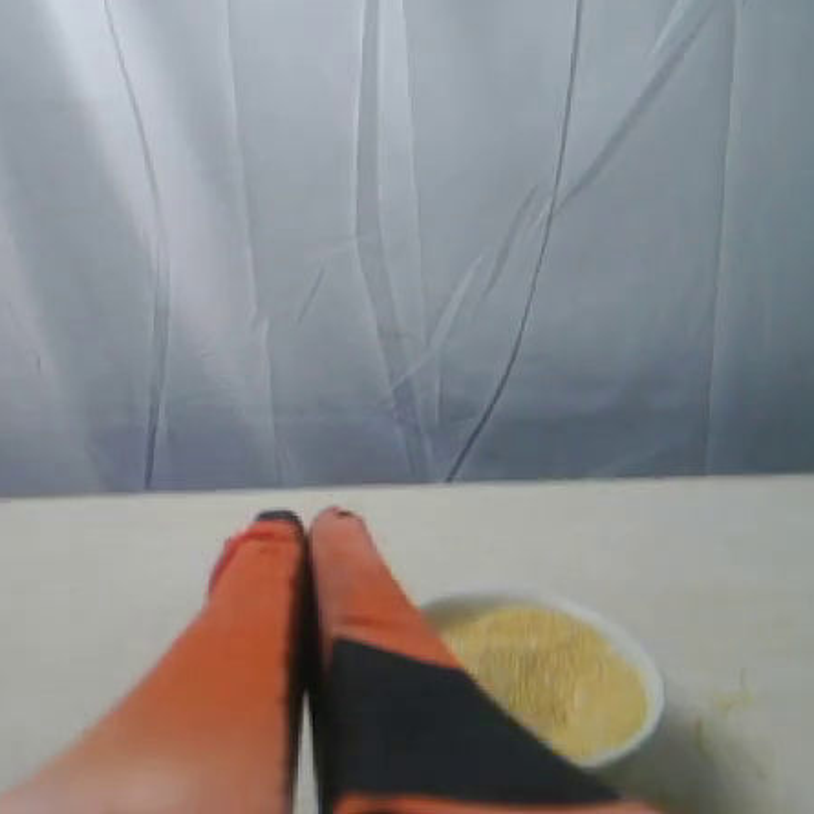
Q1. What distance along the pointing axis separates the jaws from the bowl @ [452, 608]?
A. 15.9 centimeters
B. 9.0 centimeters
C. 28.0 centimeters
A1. C

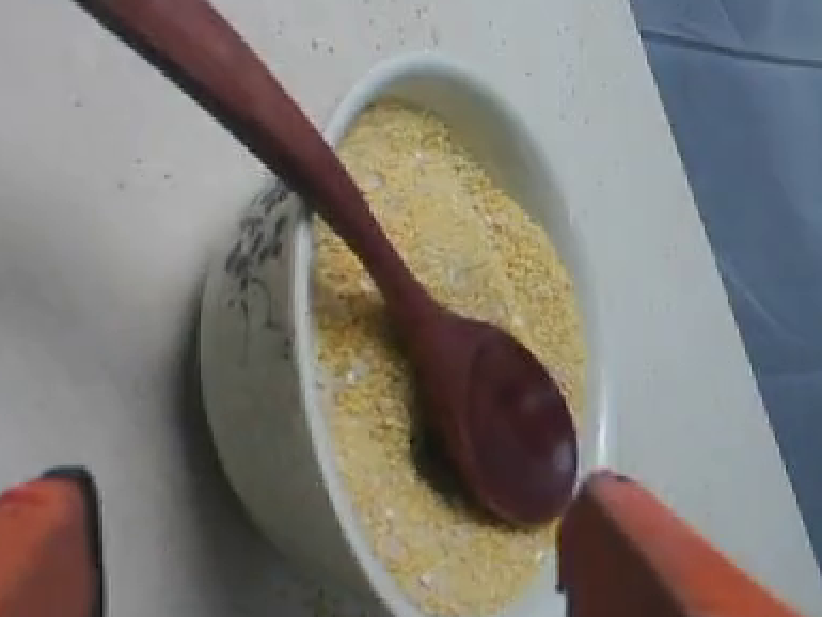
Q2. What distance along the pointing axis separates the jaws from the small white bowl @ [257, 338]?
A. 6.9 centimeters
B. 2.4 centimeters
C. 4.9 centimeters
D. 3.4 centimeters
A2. A

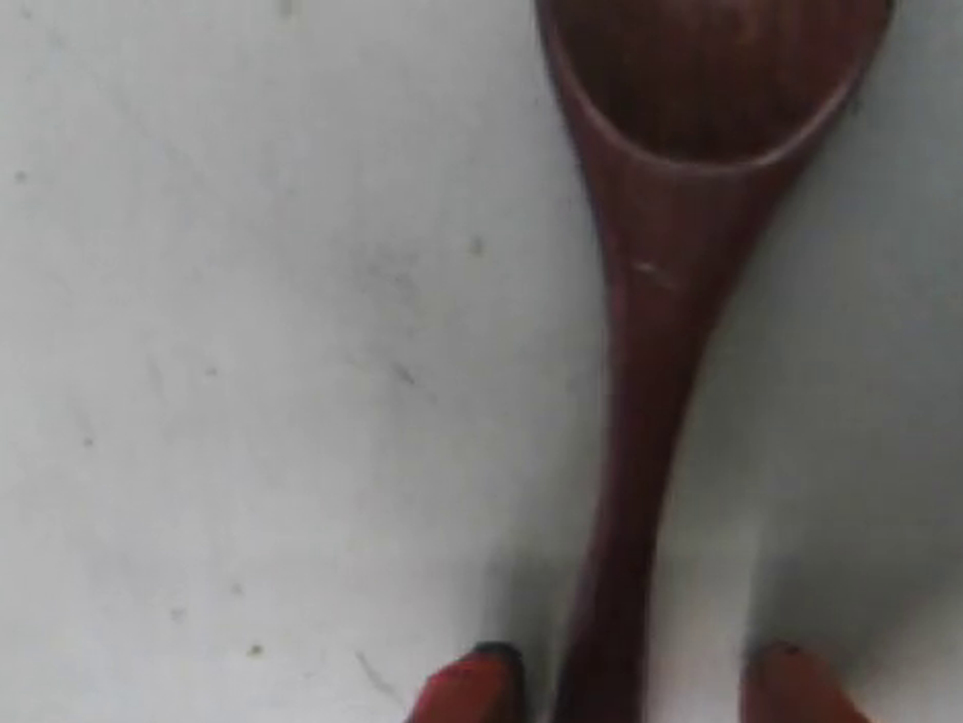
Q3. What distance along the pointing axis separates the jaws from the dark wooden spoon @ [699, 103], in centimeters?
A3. 0.7 centimeters

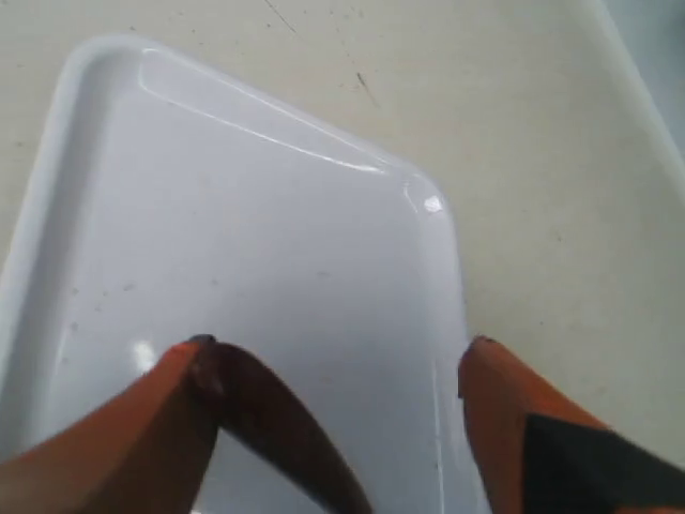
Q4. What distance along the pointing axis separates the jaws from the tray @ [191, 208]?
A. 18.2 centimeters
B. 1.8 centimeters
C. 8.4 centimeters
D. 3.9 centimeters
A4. C

